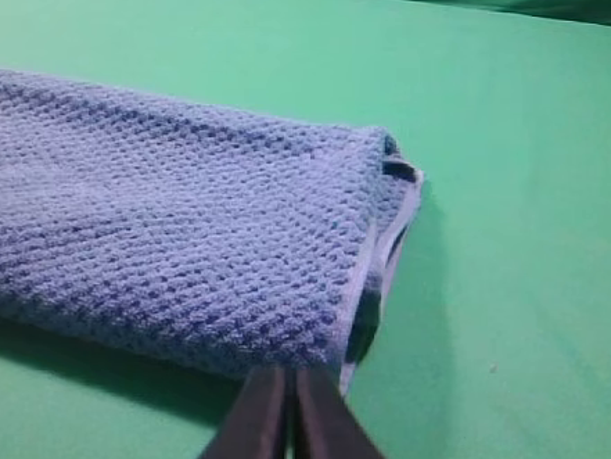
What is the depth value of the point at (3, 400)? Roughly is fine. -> 29cm
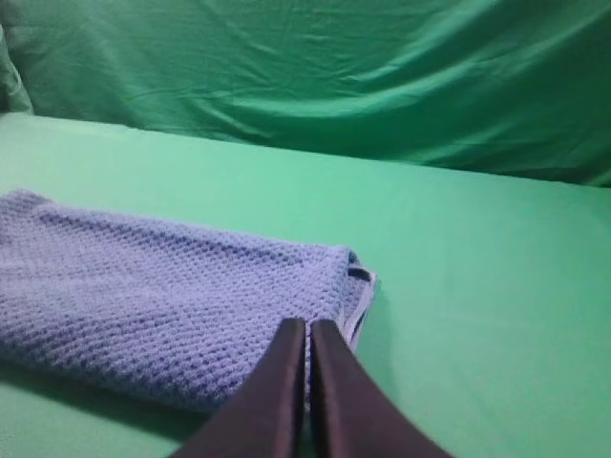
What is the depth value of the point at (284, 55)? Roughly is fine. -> 75cm
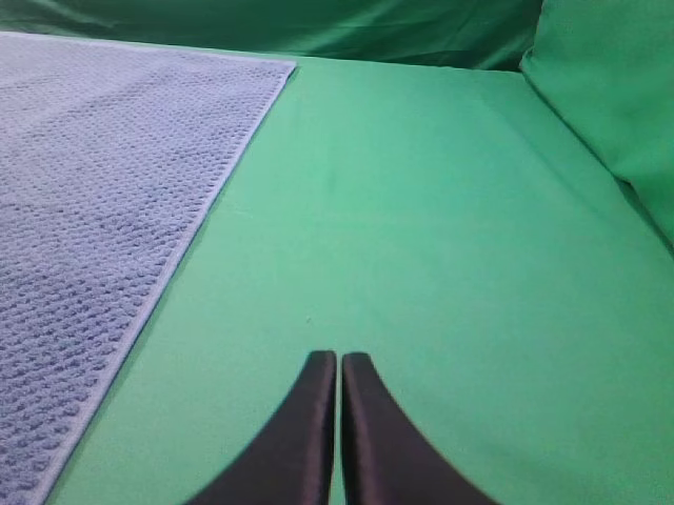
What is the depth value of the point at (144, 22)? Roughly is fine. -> 69cm
